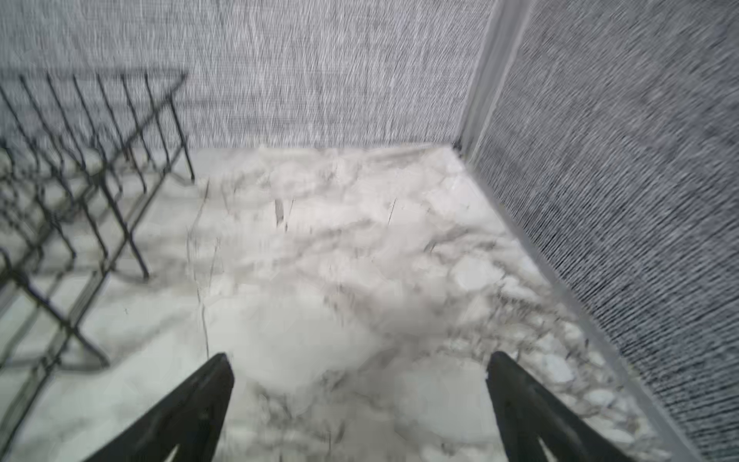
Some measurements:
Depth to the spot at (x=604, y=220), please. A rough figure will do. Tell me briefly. Somewhere near 0.29 m.
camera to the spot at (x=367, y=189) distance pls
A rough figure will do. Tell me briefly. The depth is 0.38 m.
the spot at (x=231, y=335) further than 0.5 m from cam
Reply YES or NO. NO
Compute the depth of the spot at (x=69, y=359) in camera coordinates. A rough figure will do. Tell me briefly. 0.21 m, roughly.
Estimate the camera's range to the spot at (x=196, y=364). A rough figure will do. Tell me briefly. I'd estimate 0.21 m.
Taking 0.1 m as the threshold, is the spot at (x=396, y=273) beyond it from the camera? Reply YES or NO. YES
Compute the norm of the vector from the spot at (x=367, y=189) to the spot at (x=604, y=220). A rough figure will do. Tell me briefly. About 0.29 m, straight-line.
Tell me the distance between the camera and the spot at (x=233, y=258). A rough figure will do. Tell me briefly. 0.28 m or so.
